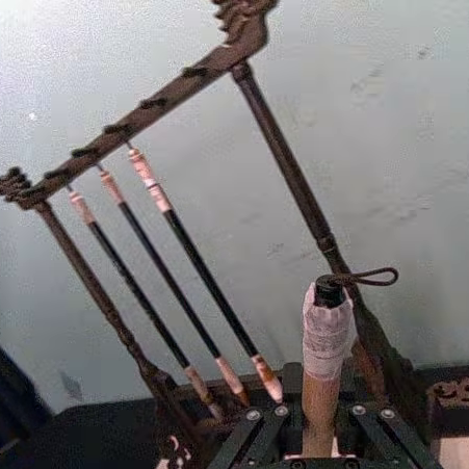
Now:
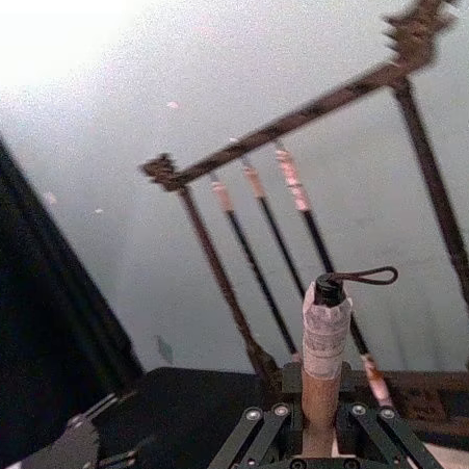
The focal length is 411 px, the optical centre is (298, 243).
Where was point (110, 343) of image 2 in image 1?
[6, 390]
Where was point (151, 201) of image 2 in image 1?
[23, 224]
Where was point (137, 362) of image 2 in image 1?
[44, 405]
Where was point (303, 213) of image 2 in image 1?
[166, 214]
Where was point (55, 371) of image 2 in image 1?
out of view
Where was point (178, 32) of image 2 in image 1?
[24, 34]
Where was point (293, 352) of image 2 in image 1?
[185, 365]
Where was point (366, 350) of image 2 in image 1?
[256, 352]
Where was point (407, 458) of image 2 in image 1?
on the gripper
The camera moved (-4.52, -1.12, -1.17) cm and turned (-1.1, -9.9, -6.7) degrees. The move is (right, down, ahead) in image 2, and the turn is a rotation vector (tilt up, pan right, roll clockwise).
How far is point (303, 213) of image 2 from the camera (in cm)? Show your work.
In image 1: (166, 214)
Lens distortion: small
With the camera's turn undone = (166, 214) rotated by (1.1, 9.9, 6.7) degrees = (245, 197)
Disparity in x = 245 − 303 = -58 px
Pixels from centre = 245 − 298 = -53 px
Depth = (focal length × move right − pixels from centre × move ahead) / disparity = (411 × (-4.52) − (-53) × (-1.17)) / (-58) = (-1857.72 − 62.01) / (-58) = -1919.73 / (-58) = 33.1 cm
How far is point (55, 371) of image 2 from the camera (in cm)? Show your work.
In image 1: out of view, so can't triangulate
Depth ≈ 93.2 cm
